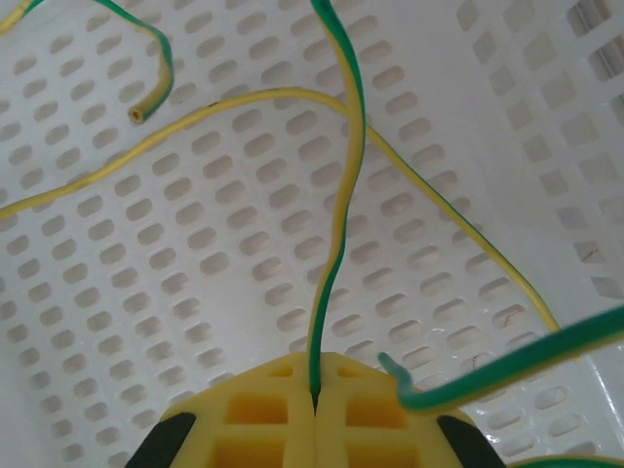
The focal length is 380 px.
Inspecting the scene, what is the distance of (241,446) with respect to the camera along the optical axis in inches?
2.36

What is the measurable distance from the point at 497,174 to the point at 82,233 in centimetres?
13.9

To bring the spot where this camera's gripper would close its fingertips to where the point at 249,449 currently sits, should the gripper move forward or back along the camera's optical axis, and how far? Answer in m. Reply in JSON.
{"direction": "back", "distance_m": 0.034}

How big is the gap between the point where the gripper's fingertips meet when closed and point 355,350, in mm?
34

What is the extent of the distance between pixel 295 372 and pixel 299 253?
50 mm

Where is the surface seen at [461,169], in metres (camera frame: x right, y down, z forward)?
(0.047, -0.020, 0.119)

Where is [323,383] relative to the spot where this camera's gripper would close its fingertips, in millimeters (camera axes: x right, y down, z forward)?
(1, -5, -20)

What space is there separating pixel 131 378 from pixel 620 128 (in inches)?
6.62

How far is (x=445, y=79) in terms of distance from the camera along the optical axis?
11.8 cm

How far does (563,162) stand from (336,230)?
71 millimetres

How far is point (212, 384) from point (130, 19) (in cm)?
12.5

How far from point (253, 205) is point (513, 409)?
0.106 metres

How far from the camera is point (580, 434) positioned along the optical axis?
118mm

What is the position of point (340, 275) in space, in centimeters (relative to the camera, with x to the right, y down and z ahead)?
(1.0, 1.3, 12.4)

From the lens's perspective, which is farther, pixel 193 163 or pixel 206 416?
pixel 193 163

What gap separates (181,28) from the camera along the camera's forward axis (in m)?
0.126

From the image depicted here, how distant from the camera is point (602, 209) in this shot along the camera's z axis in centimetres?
11.1

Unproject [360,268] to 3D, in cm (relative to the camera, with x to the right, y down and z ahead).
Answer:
(1.6, 1.1, 12.3)

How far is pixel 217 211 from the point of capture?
0.127 meters

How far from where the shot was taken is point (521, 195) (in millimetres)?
117

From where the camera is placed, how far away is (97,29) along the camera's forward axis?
0.128 metres

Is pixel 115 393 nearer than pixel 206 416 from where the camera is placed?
No

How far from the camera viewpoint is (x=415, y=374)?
0.403 ft

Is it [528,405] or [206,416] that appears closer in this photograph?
[206,416]

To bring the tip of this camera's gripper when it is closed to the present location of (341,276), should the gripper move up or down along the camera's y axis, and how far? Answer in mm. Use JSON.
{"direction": "up", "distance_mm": 20}
